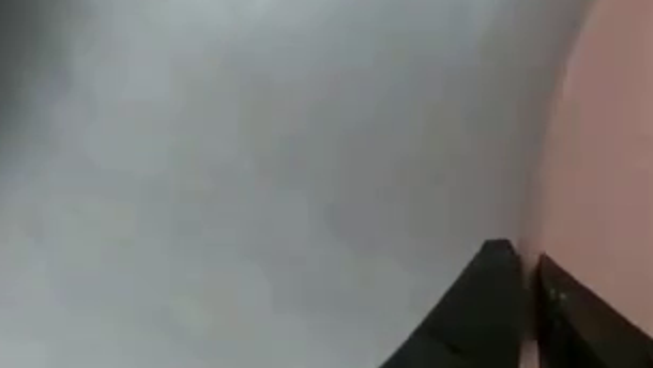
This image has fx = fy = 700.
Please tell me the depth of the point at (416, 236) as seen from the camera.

roughly 14.7 centimeters

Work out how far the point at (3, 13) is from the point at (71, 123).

roughly 2.4 centimeters

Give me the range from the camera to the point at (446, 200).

roughly 14.5 centimeters

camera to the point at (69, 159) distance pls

roughly 14.9 centimeters

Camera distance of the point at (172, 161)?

roughly 14.8 centimeters

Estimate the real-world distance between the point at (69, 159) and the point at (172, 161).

roughly 2.0 centimeters

